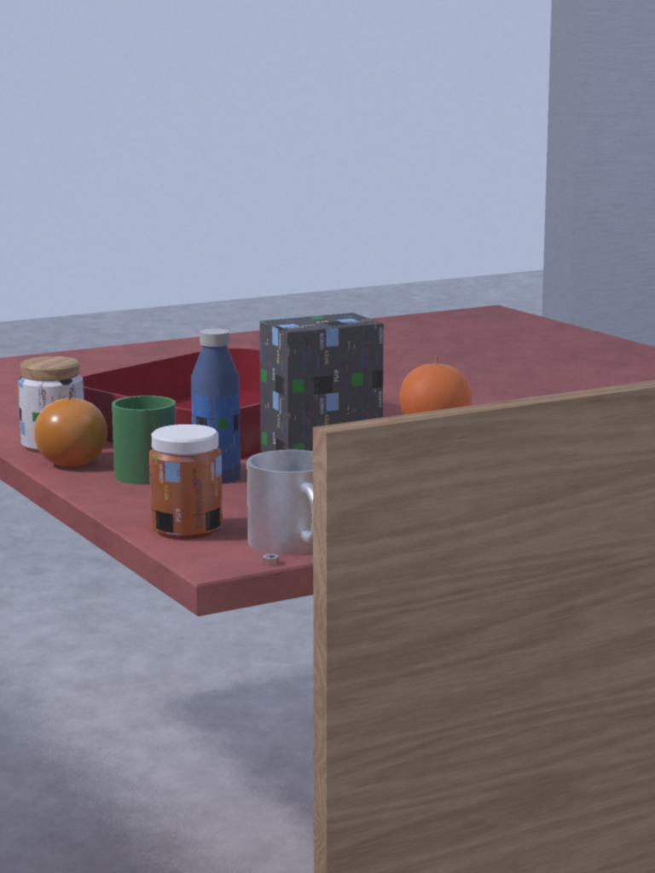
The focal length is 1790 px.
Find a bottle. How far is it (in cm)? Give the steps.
Pixel: (218, 398)
Edges: (192, 407), (239, 406)
Apparent size = sqrt((239 - 192)^2 + (407 - 406)^2) = 47 px
Real size ≈ 4.8 cm
Depth = focal length * real size / apparent size = 1790 * 4.8 / 47 = 182.8 cm
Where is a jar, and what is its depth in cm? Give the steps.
Pixel: (185, 482)
Edges: (184, 424), (186, 538)
Apparent size = sqrt((186 - 184)^2 + (538 - 424)^2) = 114 px
Real size ≈ 10.8 cm
Depth = focal length * real size / apparent size = 1790 * 10.8 / 114 = 169.6 cm
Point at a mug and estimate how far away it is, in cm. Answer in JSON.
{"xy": [281, 502], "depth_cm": 161.2}
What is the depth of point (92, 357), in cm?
247.2
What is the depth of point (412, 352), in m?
2.505
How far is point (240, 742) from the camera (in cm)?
289.7
